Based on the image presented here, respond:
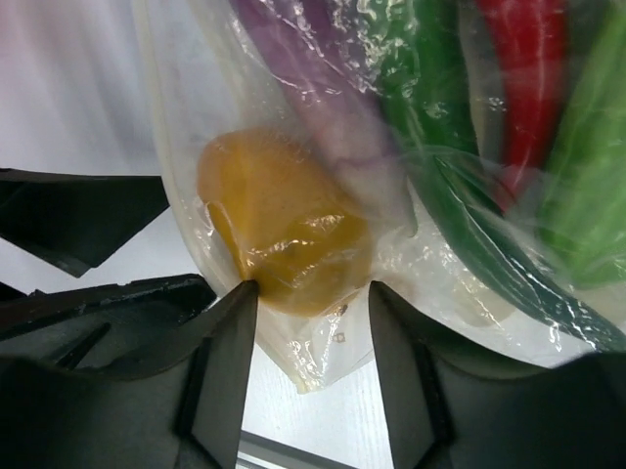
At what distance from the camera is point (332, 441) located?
0.271 metres

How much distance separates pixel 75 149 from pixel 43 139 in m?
0.032

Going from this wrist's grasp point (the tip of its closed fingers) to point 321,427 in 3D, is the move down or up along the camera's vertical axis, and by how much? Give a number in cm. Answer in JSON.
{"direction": "down", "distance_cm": 11.5}

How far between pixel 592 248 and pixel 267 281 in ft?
0.354

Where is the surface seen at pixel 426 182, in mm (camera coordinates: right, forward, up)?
(38, 132, 19)

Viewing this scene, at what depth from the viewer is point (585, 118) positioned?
0.349ft

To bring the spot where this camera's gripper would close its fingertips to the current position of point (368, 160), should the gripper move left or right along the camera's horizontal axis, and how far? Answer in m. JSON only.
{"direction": "right", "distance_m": 0.020}

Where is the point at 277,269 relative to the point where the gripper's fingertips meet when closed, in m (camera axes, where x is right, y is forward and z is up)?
(-0.013, -0.009, 0.008)

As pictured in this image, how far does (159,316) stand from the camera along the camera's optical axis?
0.135 metres

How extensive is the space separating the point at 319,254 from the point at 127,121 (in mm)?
163

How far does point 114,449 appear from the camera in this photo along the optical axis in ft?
0.167

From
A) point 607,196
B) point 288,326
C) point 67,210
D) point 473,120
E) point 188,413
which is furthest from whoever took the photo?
point 67,210

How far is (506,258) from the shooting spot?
13.8 cm

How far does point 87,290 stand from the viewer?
123 millimetres

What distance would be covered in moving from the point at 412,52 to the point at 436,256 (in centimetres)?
8.1

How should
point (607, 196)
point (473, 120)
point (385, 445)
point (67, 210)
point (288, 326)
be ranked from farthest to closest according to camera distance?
point (385, 445)
point (67, 210)
point (288, 326)
point (473, 120)
point (607, 196)

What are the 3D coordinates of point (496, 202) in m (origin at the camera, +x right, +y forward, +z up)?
(0.062, 0.132, 0.013)

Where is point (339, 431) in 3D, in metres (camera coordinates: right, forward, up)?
(0.016, 0.263, -0.133)

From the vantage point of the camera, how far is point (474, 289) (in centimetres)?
17.3

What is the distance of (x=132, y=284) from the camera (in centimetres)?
12.9

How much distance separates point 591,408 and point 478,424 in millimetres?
24

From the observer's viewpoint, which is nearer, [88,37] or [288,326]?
[288,326]

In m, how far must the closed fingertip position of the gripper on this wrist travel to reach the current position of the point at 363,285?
0.021

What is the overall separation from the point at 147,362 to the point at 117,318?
0.063 m

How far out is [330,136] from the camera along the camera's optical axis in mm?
137

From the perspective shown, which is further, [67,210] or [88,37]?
[88,37]
